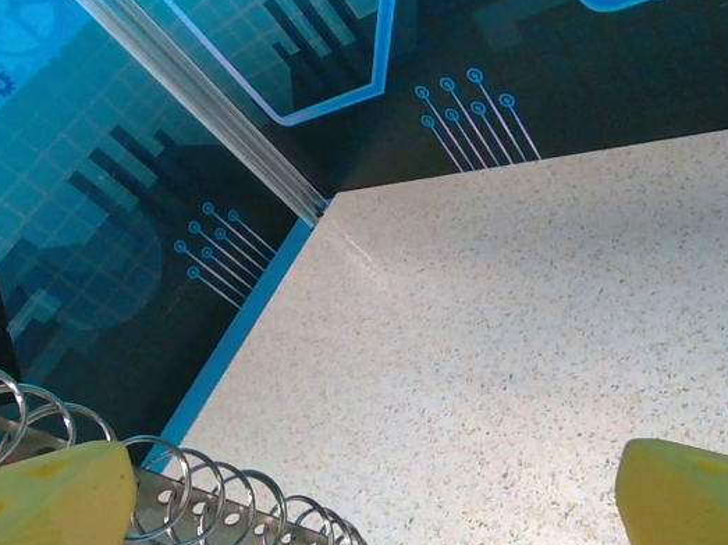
How far away does pixel (723,310) sit from the point where this was shot? Measure in millimeters.
~381 millimetres
the camera and pixel (428,287) more than 950 millimetres apart?
nope
What distance separates pixel (533,235) from the camera? Measure in millimeters.
~545 millimetres
Can you tell me whether pixel (95,274) or pixel (112,494) is closer to the camera?
pixel (112,494)
Please determine whether pixel (245,2) is closer to the camera than pixel (652,274).
nope
Distance from pixel (245,2) to pixel (652,274)? Measure in millimeters.
~527 millimetres
